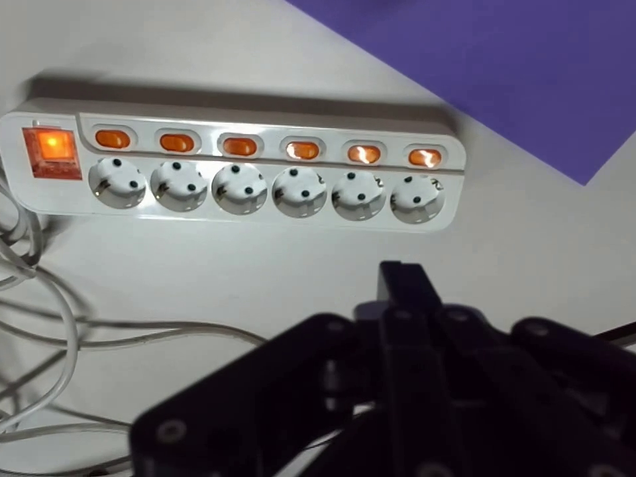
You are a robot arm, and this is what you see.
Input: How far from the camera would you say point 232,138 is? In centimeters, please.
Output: 32.4cm.
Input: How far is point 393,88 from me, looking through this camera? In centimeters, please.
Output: 34.4cm.
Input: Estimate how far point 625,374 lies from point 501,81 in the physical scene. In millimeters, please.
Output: 283mm.
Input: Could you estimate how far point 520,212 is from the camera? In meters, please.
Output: 0.399m.
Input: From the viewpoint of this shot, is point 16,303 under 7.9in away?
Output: No.
